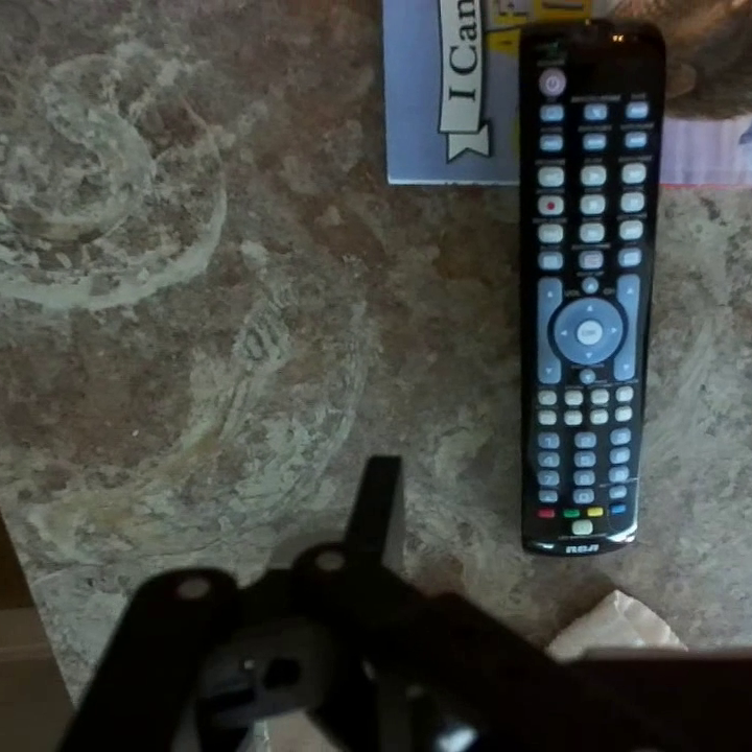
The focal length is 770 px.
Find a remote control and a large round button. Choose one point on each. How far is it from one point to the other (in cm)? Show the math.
Remote control: at (592, 61), depth ~ 22.6 cm
Large round button: at (587, 322), depth ~ 25.8 cm
Gap across the image ~ 7.5 cm
Depth gap = 25.8 - 22.6 = 3.2 cm
Straight-line distance = sqrt(gap across the image**2 + depth gap**2) = sqrt(7.5**2 + 3.2**2) = 8.2 cm
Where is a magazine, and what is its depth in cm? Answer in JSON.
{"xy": [452, 38], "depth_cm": 25.8}
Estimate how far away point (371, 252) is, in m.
0.289
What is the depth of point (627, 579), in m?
0.352
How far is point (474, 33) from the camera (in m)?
0.258
